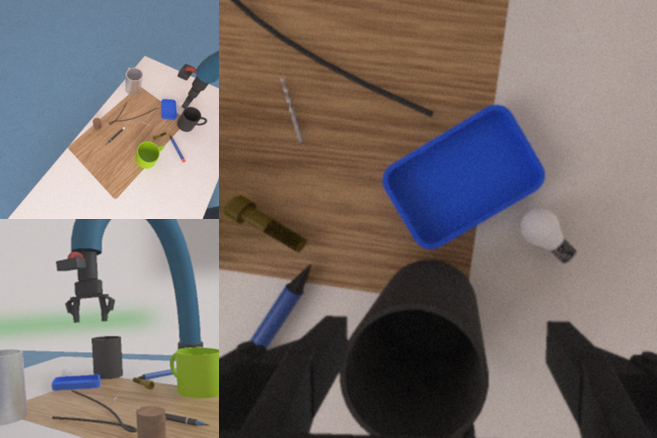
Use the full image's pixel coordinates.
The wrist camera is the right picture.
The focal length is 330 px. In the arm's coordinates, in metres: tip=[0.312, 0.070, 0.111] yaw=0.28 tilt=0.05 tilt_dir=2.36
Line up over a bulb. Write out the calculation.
Bulb: pixel (546, 233)
Spot straight below the gripper: (452, 257)
Gap right in the image ≈ 0.064 m
Gap up in the image ≈ 0.023 m
Image right, in the arm's axes = (cos(yaw), sin(yaw)) = (cos(0.28), sin(0.28)) = (0.961, 0.276)
Image up, in the arm's axes = (-sin(yaw), cos(yaw)) = (-0.276, 0.961)
Move = gap right * image right + gap up * image up = 0.064 * (0.961, 0.276) + 0.023 * (-0.276, 0.961) = (0.055, 0.040) m
New position = tip + move = (0.312, 0.070) + (0.055, 0.040) = (0.367, 0.110) m
Distance to move = sqrt(0.055^2 + 0.040^2) = 0.068 m
Lined up to begin with (within 0.02 m)? 0.068 >= 0.02, so no
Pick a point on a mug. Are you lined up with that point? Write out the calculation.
Mug: pixel (418, 356)
Spot straight below the gripper: (452, 257)
Gap right in the image ≈ -0.023 m
Gap up in the image ≈ -0.073 m
Image right, in the arm's axes = (cos(yaw), sin(yaw)) = (cos(0.28), sin(0.28)) = (0.961, 0.276)
Image up, in the arm's axes = (-sin(yaw), cos(yaw)) = (-0.276, 0.961)
Move = gap right * image right + gap up * image up = -0.023 * (0.961, 0.276) + (-0.073) * (-0.276, 0.961) = (-0.002, -0.077) m
New position = tip + move = (0.312, 0.070) + (-0.002, -0.077) = (0.310, -0.007) m
Distance to move = sqrt((-0.002)^2 + (-0.077)^2) = 0.077 m
Lined up (within 0.02 m)? 0.077 >= 0.02, so no
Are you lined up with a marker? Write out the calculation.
Marker: pixel (280, 309)
Spot straight below the gripper: (452, 257)
Gap right in the image ≈ -0.127 m
Gap up in the image ≈ -0.040 m
Image right, in the arm's axes = (cos(yaw), sin(yaw)) = (cos(0.28), sin(0.28)) = (0.961, 0.276)
Image up, in the arm's axes = (-sin(yaw), cos(yaw)) = (-0.276, 0.961)
Move = gap right * image right + gap up * image up = -0.127 * (0.961, 0.276) + (-0.040) * (-0.276, 0.961) = (-0.111, -0.073) m
New position = tip + move = (0.312, 0.070) + (-0.111, -0.073) = (0.201, -0.003) m
Distance to move = sqrt((-0.111)^2 + (-0.073)^2) = 0.133 m
Lined up (within 0.02 m)? 0.133 >= 0.02, so no
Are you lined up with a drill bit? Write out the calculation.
Drill bit: pixel (292, 112)
Spot straight below the gripper: (452, 257)
Gap right in the image ≈ -0.123 m
Gap up in the image ≈ 0.108 m
Image right, in the arm's axes = (cos(yaw), sin(yaw)) = (cos(0.28), sin(0.28)) = (0.961, 0.276)
Image up, in the arm's axes = (-sin(yaw), cos(yaw)) = (-0.276, 0.961)
Move = gap right * image right + gap up * image up = -0.123 * (0.961, 0.276) + 0.108 * (-0.276, 0.961) = (-0.148, 0.070) m
New position = tip + move = (0.312, 0.070) + (-0.148, 0.070) = (0.164, 0.140) m
Distance to move = sqrt((-0.148)^2 + 0.070^2) = 0.164 m
Lined up (within 0.02 m)? 0.164 >= 0.02, so no
